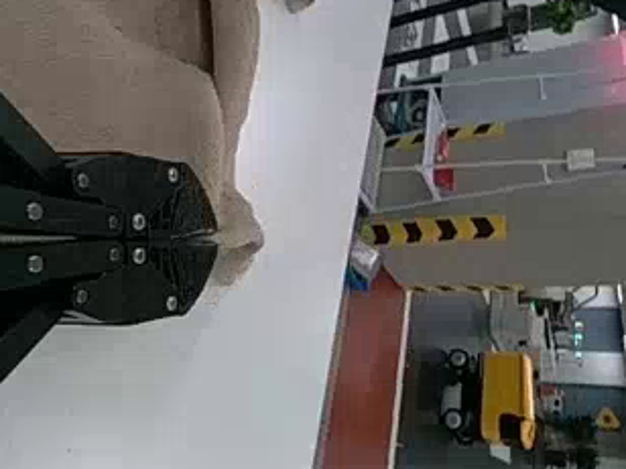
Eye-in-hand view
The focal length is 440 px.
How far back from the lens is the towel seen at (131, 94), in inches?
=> Somewhere near 10.9 inches.
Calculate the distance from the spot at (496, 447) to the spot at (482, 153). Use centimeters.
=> Estimated: 489.0 centimeters.
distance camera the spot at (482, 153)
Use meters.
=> Depth: 2.391 meters.
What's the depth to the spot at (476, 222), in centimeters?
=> 218.5 centimeters, roughly.
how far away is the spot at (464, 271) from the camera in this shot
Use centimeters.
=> 261.7 centimeters.
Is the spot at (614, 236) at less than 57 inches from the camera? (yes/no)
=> no
